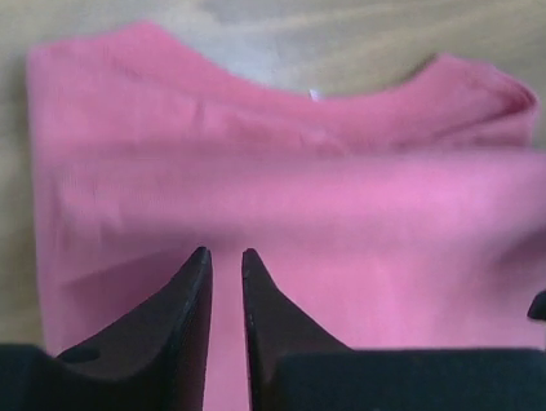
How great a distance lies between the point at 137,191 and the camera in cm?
17.2

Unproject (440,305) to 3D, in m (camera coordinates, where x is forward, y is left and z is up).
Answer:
(0.264, -0.086, -0.051)

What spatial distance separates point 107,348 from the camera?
7.6cm

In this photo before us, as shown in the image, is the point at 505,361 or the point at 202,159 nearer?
the point at 505,361

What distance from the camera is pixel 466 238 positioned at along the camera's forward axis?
257 millimetres

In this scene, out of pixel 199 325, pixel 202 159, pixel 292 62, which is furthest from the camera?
pixel 292 62

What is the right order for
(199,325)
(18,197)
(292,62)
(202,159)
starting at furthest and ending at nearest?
(292,62) → (202,159) → (18,197) → (199,325)

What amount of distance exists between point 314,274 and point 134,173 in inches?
3.54

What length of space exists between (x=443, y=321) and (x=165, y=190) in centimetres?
16.7

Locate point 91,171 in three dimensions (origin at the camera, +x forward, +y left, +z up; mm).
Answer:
(167, 61, 12)

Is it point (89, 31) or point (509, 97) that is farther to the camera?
point (509, 97)

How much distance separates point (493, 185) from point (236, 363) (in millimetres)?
156

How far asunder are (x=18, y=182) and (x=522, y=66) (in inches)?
10.32

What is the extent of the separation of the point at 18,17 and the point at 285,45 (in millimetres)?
103

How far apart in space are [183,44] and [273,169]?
5.8 cm

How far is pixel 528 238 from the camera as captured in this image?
0.290 meters

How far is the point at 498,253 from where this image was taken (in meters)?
0.278

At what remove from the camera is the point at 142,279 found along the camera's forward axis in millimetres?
181

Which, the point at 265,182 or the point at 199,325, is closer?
the point at 199,325

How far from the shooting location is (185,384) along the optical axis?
89 mm

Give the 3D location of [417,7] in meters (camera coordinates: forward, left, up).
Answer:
(0.244, -0.069, 0.095)

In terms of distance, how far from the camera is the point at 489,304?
0.934 feet

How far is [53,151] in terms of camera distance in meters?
0.164
